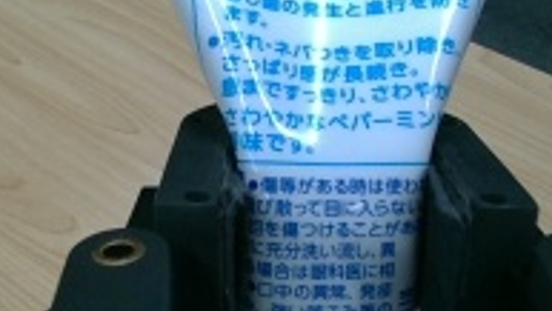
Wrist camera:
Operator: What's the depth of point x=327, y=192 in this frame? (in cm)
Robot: 8.6 cm.
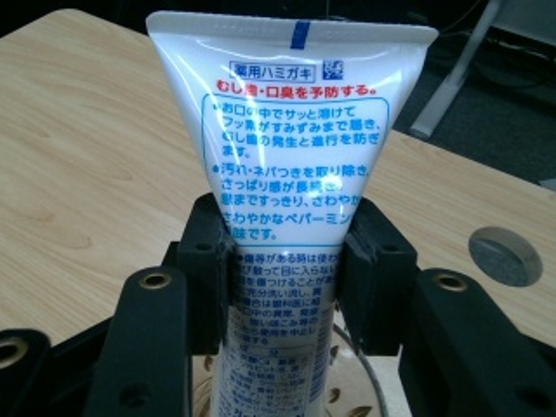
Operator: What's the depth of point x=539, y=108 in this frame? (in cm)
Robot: 147.3 cm.
